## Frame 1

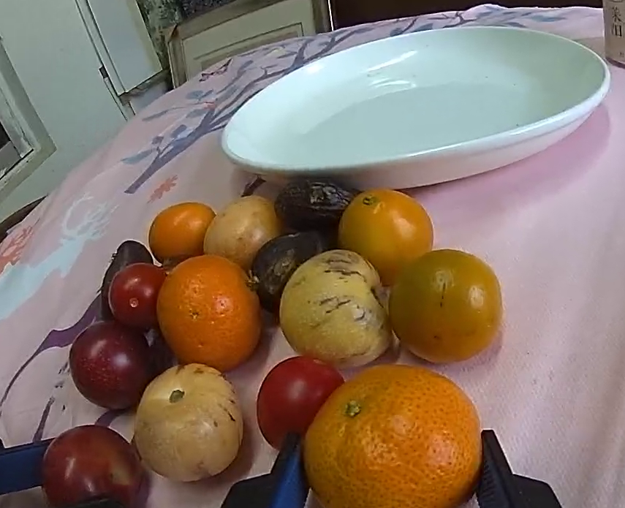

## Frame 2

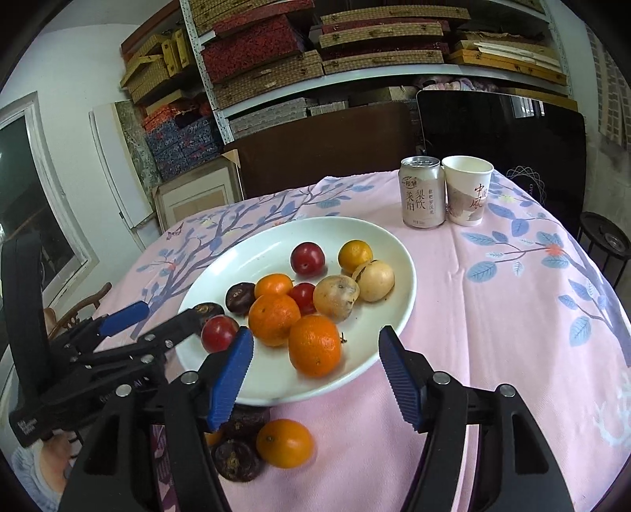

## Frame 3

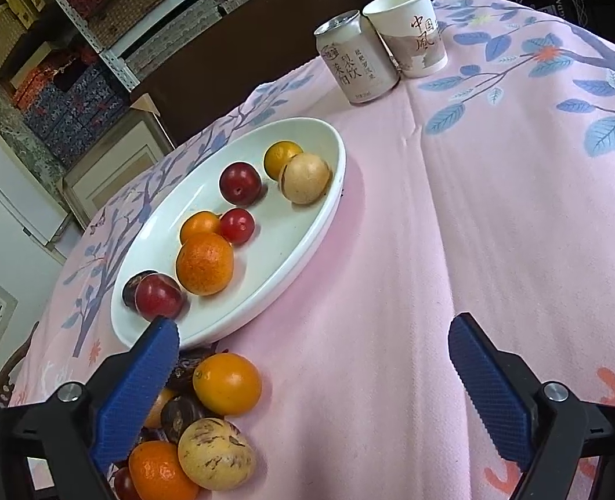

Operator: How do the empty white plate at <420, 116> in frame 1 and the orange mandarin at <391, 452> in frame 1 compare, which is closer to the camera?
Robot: the orange mandarin
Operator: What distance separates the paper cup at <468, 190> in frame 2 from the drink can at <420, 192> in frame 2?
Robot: 65 mm
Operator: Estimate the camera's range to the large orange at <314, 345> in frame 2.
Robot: 158 mm
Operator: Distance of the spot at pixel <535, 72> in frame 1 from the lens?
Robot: 289 mm
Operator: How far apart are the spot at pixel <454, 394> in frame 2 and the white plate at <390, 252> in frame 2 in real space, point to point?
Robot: 200 mm
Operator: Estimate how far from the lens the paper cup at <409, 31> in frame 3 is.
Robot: 283 mm
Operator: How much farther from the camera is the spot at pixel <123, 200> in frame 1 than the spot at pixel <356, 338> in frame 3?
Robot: 202 mm
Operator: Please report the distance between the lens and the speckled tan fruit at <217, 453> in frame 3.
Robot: 151 mm
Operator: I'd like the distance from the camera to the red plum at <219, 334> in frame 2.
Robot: 198 mm
